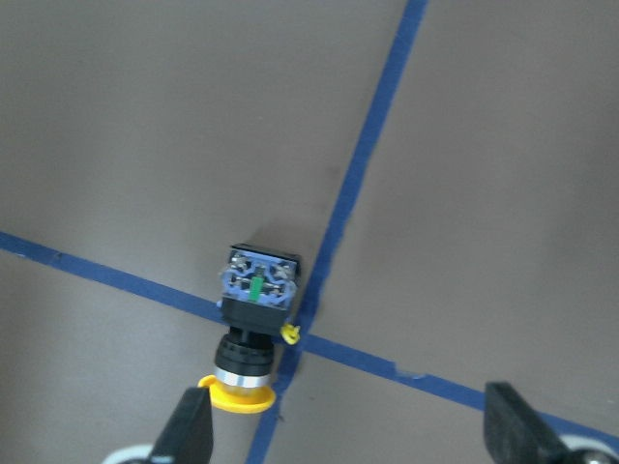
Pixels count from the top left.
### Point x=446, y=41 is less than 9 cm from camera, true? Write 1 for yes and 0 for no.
0

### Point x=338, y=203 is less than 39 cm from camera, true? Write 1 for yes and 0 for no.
1

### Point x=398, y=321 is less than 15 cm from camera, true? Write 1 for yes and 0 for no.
0

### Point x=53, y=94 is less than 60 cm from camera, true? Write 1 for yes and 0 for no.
1

